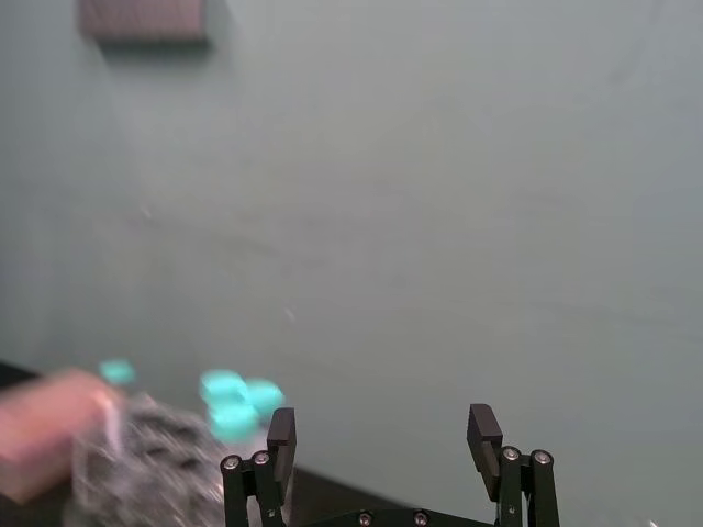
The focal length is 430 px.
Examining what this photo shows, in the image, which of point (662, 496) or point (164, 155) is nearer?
point (662, 496)

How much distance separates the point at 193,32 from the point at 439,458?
0.782m

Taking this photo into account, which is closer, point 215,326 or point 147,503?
point 147,503

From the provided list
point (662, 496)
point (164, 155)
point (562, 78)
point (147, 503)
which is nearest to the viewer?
point (147, 503)

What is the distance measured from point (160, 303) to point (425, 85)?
61.3 centimetres

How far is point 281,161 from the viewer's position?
698 mm

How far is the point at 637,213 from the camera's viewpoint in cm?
55.0

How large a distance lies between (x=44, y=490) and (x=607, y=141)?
2.343 ft

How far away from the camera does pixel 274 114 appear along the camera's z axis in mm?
688

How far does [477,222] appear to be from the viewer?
615mm

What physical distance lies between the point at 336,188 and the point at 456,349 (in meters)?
0.308

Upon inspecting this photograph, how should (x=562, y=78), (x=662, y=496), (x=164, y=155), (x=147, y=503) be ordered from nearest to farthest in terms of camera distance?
1. (x=147, y=503)
2. (x=562, y=78)
3. (x=662, y=496)
4. (x=164, y=155)

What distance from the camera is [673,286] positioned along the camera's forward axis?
21.67 inches

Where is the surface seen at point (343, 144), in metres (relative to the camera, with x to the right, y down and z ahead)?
(-0.011, -0.183, 0.660)

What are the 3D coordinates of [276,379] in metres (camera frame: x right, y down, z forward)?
(-0.132, 0.205, 0.768)

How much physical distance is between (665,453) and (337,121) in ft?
2.162

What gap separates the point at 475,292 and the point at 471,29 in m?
0.362

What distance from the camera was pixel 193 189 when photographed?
29.96 inches

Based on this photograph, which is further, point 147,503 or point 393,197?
point 393,197

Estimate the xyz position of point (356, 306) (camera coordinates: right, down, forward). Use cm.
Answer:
(0.9, 6.8, 69.7)

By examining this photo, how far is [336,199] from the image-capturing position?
0.678 meters

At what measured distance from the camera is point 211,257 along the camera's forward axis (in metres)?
0.772

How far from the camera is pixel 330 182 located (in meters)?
0.677
